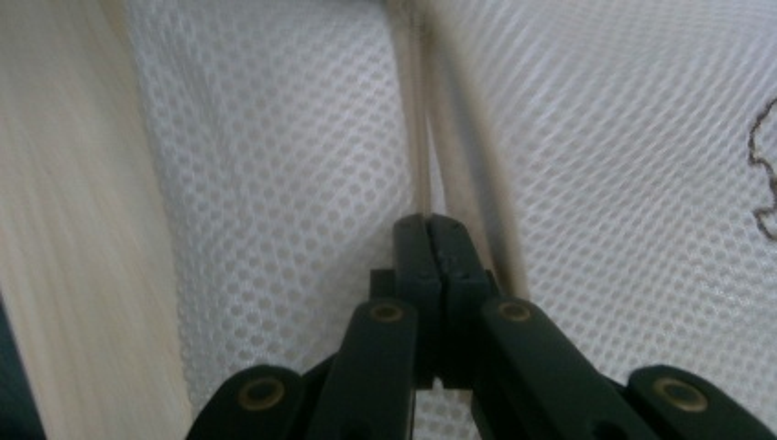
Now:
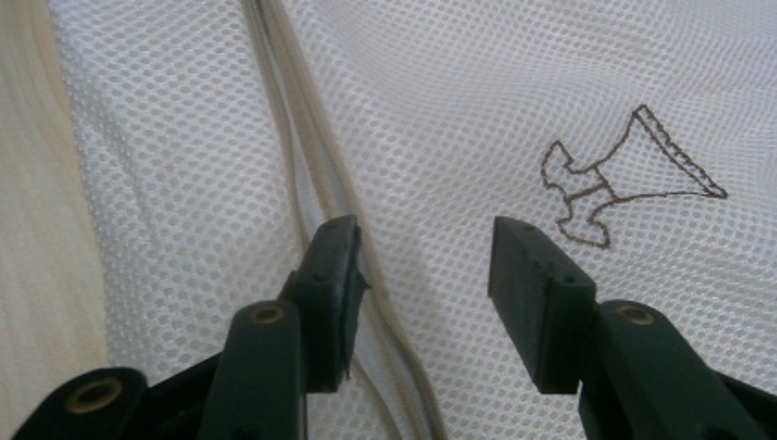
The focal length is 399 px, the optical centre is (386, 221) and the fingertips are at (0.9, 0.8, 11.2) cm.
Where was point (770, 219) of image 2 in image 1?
out of view
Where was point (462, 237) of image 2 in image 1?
[629, 227]
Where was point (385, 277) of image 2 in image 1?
[528, 277]
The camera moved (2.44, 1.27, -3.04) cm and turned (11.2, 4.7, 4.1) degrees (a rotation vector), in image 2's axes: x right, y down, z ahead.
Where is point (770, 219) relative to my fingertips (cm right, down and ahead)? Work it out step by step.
Same point in image 1: out of view, so can't triangulate
Depth by eye ≈ 16.3 cm
Right of the camera = (x - centre x) * depth / focal length = (770 - 386) * 16.3 / 399 = 15.7 cm
Down from the camera = (y - centre y) * depth / focal length = (219 - 221) * 16.3 / 399 = -0.1 cm
From the fingertips = (right, down, depth) - fingertips = (15.7, -0.1, 16.3) - (0.9, 0.8, 11.2) = (14.8, -0.9, 5.1) cm
Between the fingers? no
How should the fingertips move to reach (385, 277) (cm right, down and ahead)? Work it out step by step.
Same point in image 1: (528, 277)
Lens distortion: small
Corrected for the turn = (528, 277) rotated by (-11.2, -4.7, -4.1) degrees = (504, 348)
Disparity in x = 504 - 385 = 119 px
Pixels from centre = 504 - 386 = 118 px
Depth = (focal length * move right - pixels from centre * move ahead) / disparity = (399 * 2.44 - 118 * (-3.04)) / 119 = (973.56 - (-358.72)) / 119 = 1332.28 / 119 = 11.2 cm
Right of the camera = (x - centre x) * depth / focal length = (385 - 386) * 11.2 / 399 = 0.0 cm
Down from the camera = (y - centre y) * depth / focal length = (277 - 221) * 11.2 / 399 = 1.6 cm
From the fingertips = (right, down, depth) - fingertips = (0.0, 1.6, 11.2) - (0.9, 0.8, 11.2) = (-0.9, 0.8, 0.0) cm
Between the fingers? yes
